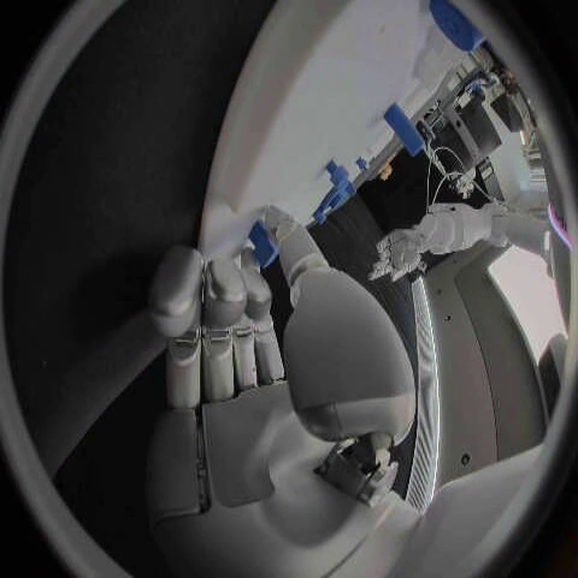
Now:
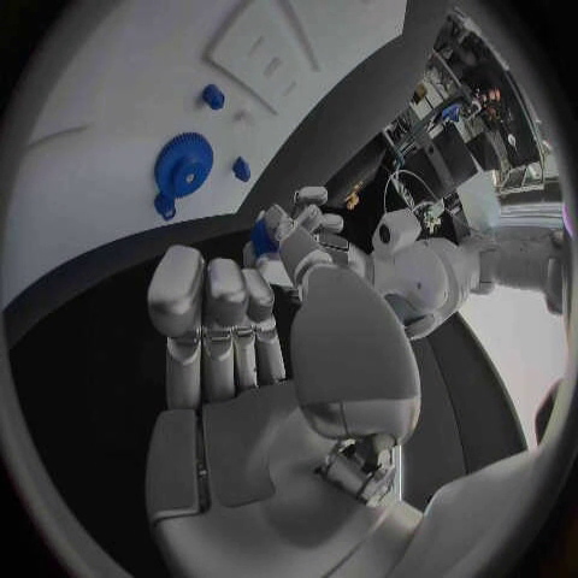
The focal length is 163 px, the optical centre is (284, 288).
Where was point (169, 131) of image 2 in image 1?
[329, 188]
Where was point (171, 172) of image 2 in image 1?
[325, 208]
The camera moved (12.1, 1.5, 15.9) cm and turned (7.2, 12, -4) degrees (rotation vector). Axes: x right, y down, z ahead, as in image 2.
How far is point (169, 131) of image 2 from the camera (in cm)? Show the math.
In image 1: (329, 188)
Lens distortion: too large to triangulate
Estimated depth ≈ 9.0 cm
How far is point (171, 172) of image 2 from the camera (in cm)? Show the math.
In image 1: (325, 208)
Lens distortion: too large to triangulate
Estimated depth ≈ 11.3 cm
